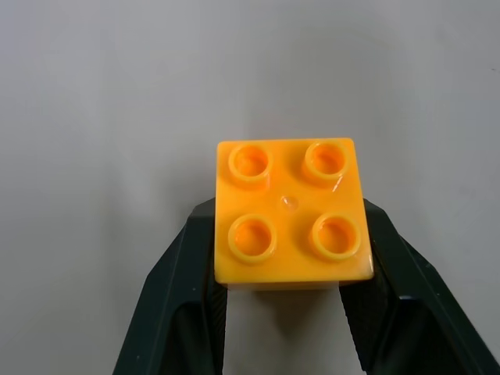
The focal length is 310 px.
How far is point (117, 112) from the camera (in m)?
0.116
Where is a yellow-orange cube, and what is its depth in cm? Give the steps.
Location: (292, 230)
Endpoints: (216, 216), (364, 211)
Span in pixels = √((364 − 216)² + (216 − 211)²) = 148 px
Actual span ≈ 3.3 cm
Distance from the camera = focal length × actual span ÷ span in pixels = 310 × 3.3 ÷ 148 = 6.9 cm
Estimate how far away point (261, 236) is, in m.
0.068
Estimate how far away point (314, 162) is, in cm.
7.4
